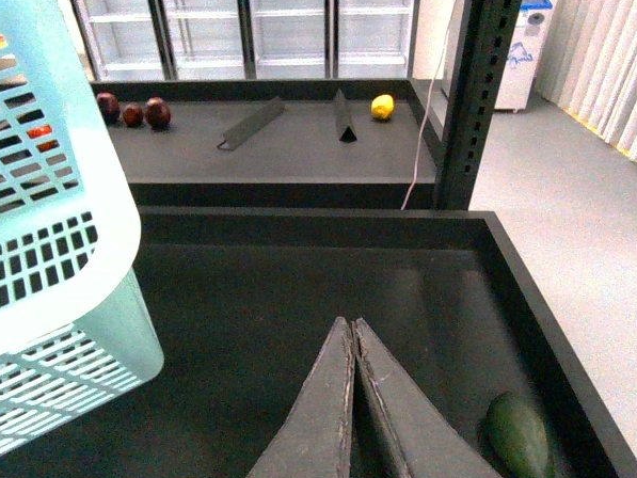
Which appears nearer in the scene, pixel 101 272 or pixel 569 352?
pixel 101 272

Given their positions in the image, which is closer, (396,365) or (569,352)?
(396,365)

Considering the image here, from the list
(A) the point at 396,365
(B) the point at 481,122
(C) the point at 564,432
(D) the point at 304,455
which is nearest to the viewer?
(D) the point at 304,455

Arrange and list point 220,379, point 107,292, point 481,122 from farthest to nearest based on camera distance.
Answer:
point 481,122
point 220,379
point 107,292

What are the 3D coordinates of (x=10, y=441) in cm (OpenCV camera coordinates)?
(-19.5, 12.8, 26.4)

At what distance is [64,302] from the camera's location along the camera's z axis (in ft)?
0.515

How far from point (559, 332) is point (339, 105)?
1017mm

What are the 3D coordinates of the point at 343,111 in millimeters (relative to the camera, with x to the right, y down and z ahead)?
(75, -391, 1302)

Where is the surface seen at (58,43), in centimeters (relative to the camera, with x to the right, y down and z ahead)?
(-15.2, -11.4, 24.4)

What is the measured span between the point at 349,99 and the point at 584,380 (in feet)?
3.970

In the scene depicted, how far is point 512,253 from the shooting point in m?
0.677

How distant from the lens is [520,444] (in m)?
0.441

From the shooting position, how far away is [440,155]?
0.782 metres

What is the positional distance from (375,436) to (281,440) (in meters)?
0.021

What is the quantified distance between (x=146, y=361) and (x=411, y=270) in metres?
0.540

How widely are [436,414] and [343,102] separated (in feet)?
4.509

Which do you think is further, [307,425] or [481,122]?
[481,122]

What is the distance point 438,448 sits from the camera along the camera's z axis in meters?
0.062

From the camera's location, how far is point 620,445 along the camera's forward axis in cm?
41.8

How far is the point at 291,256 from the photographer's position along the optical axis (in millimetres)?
777

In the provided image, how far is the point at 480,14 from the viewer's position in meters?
0.615

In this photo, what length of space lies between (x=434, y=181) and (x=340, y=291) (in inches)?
12.53

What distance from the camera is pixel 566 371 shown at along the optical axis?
1.608ft
